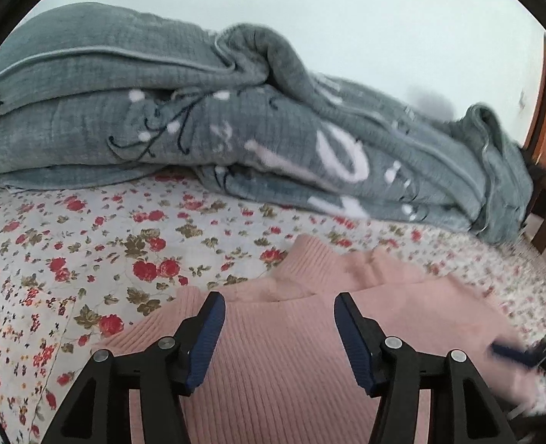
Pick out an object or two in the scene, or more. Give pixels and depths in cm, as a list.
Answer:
- pink ribbed knit sweater (283,339): 14.0 cm
- flowered bedsheet (92,247): 17.3 cm
- bulky grey-blue blanket (245,124): 24.1 cm

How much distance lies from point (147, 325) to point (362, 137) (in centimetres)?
33.3

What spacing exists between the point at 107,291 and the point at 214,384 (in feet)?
0.356

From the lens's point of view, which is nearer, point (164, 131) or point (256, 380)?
point (256, 380)

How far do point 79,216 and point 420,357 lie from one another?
0.308 meters

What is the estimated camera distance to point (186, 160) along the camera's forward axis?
261 millimetres

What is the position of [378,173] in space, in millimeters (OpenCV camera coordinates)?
(153, -71, 313)

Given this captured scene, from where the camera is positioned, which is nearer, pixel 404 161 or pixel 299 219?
pixel 299 219

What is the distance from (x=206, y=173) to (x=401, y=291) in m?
0.265

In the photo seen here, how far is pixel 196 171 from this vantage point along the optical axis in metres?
0.307

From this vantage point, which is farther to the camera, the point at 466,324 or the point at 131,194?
the point at 131,194

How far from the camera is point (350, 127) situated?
30.0 centimetres

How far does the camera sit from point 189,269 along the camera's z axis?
19.1 cm

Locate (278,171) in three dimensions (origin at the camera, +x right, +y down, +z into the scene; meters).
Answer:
(0.007, -0.062, 0.285)

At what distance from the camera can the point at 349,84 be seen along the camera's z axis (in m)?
0.493

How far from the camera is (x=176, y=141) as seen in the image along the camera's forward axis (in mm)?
236

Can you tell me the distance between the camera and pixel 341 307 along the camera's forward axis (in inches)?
4.05

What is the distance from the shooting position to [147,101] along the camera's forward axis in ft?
0.699
